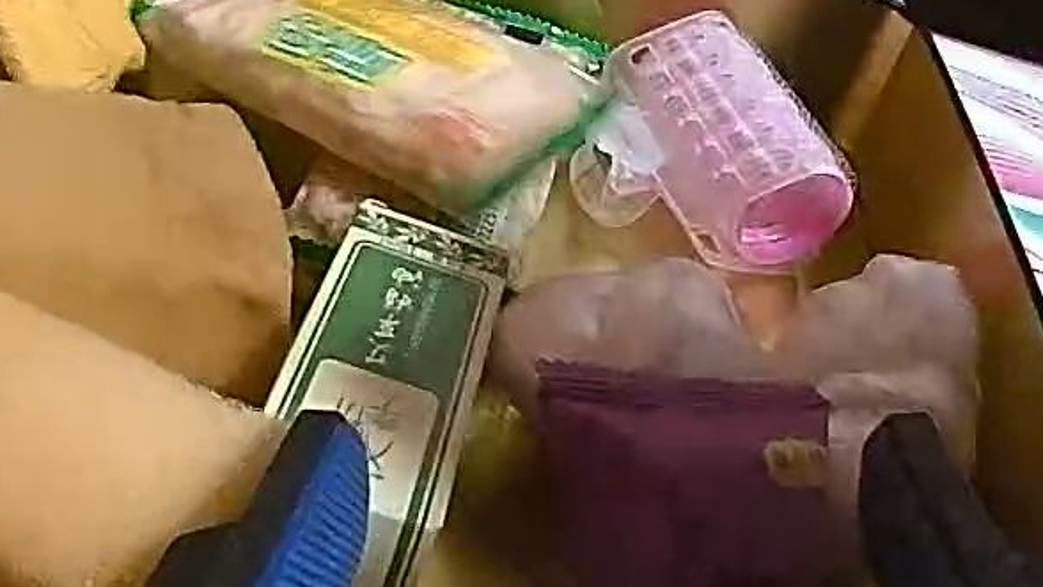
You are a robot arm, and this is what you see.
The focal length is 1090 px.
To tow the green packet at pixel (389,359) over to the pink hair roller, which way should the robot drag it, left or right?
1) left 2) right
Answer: 2
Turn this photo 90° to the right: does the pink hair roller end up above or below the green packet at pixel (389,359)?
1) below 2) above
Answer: 1
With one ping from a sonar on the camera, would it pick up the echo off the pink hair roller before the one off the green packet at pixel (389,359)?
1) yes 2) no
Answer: 2
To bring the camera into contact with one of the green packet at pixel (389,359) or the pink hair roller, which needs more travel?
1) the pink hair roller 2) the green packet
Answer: 1
